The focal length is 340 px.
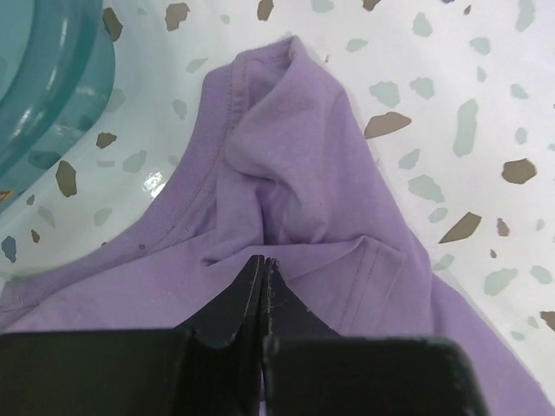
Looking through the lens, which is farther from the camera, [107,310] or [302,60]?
[107,310]

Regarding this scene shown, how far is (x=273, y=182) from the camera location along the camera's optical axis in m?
0.18

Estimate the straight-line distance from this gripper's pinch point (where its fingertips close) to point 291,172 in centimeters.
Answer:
4.5

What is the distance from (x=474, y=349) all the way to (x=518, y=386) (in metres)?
0.04

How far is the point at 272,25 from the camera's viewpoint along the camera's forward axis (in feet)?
0.61

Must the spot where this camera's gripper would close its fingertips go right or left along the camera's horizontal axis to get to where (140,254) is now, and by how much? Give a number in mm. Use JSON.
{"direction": "left", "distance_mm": 73}

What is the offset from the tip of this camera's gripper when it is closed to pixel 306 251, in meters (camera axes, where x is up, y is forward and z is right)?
(0.004, 0.025, 0.020)

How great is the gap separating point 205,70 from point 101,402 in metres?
0.19

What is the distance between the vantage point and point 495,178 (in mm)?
190

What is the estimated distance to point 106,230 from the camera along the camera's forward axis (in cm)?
19.8

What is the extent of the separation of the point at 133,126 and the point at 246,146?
0.252ft

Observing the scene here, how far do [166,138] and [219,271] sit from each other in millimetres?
82

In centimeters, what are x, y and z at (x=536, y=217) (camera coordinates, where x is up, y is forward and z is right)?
(-0.4, 19.1, 14.5)

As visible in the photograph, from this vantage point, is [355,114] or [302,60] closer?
[302,60]

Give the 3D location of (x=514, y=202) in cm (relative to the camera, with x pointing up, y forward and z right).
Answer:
(0.5, 19.0, 13.2)

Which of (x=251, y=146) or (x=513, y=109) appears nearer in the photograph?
(x=251, y=146)

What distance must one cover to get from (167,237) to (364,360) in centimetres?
17.4

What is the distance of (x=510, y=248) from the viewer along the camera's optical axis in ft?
0.63

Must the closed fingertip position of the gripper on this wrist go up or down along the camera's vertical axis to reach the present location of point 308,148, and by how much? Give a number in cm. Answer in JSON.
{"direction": "up", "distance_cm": 5.4}

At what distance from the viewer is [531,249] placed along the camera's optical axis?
0.630 feet

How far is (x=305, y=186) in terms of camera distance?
0.16m

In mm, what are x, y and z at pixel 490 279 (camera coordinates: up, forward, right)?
(-40, 194, 120)

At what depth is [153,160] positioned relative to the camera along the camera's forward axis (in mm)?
195

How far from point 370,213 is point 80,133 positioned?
164 mm

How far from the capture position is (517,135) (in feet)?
0.62
